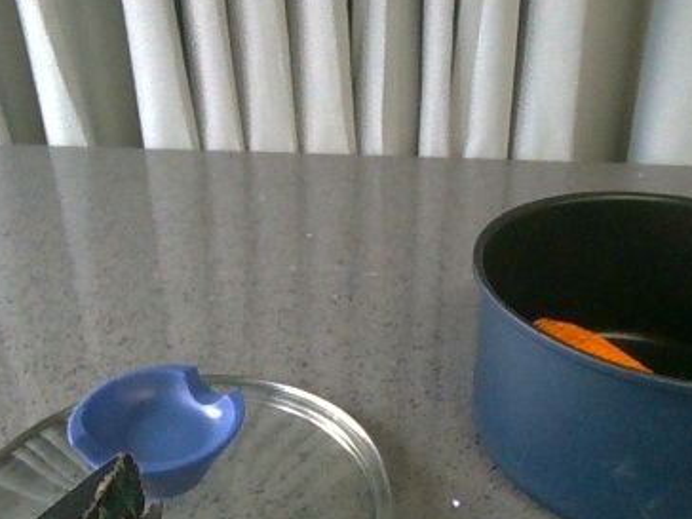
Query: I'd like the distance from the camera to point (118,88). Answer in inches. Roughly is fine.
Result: 28 inches.
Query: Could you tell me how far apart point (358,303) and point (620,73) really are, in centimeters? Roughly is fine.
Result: 38 centimeters.
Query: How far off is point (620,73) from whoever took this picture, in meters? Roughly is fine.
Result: 0.69 meters.
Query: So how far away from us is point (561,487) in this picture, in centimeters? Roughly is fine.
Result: 29 centimeters.
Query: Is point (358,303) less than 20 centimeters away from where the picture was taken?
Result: No.
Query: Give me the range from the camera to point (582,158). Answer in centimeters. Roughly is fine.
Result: 71 centimeters.
